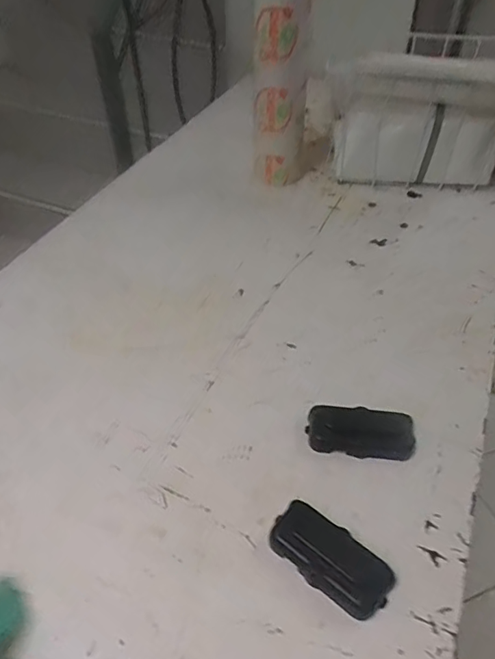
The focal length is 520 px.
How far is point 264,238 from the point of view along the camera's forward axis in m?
0.811

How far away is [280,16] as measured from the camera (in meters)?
0.727

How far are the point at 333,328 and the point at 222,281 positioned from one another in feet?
0.581

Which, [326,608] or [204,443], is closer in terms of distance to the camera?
[326,608]

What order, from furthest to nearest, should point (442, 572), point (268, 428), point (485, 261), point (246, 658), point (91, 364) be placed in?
point (485, 261) → point (91, 364) → point (268, 428) → point (442, 572) → point (246, 658)

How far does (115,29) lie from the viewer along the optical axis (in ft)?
3.155

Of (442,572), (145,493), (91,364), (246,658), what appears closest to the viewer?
(246,658)

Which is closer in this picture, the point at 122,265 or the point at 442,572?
the point at 442,572

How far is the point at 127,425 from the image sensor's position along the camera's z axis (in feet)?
1.854

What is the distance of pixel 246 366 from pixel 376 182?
1.555 ft

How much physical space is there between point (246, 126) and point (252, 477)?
0.584 meters

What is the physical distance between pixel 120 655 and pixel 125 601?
4.0 centimetres

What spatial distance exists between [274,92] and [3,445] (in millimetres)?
612

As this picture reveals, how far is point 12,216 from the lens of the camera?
1848 millimetres

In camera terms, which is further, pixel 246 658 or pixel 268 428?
pixel 268 428

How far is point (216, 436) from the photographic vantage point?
1.811ft

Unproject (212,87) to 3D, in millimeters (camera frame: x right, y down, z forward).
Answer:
(-89, -616, 1329)

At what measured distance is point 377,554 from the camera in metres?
0.459

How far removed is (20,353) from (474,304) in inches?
23.23

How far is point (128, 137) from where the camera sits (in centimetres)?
108.2

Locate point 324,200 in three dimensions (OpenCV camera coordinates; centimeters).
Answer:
(12.8, -21.5, 87.1)

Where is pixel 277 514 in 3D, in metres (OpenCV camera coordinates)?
(0.028, 0.172, 0.485)

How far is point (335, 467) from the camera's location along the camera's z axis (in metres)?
0.519
